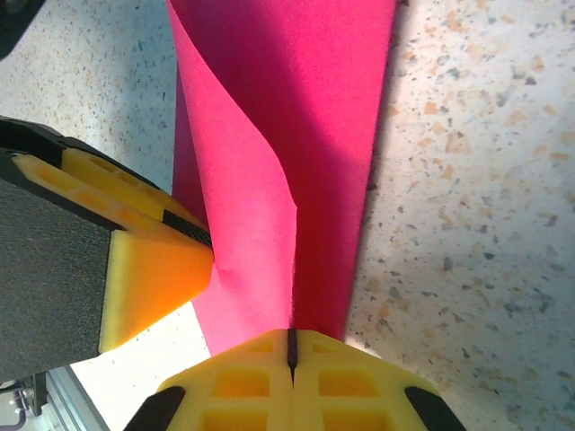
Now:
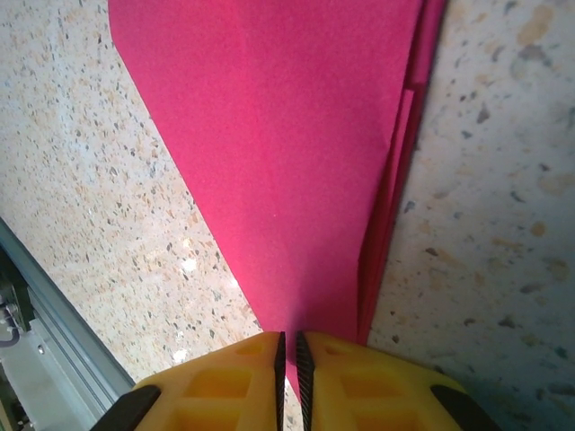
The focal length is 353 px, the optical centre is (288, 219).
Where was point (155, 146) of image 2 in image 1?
hidden
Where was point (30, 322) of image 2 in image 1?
[43, 407]
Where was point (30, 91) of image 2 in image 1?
hidden
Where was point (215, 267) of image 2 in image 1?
hidden
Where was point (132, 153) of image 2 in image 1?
hidden
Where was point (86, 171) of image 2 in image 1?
hidden
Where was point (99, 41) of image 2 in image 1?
hidden
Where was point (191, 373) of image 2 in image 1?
on the gripper
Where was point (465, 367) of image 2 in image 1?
moved
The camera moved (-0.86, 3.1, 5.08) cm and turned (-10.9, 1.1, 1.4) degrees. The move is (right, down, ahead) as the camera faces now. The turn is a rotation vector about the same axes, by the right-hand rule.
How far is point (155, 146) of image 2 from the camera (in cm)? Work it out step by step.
Match in image 1: hidden, so can't triangulate
Estimated depth ≈ 11.3 cm
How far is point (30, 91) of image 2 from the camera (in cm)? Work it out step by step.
Match in image 1: hidden, so can't triangulate
Estimated depth ≈ 17.4 cm
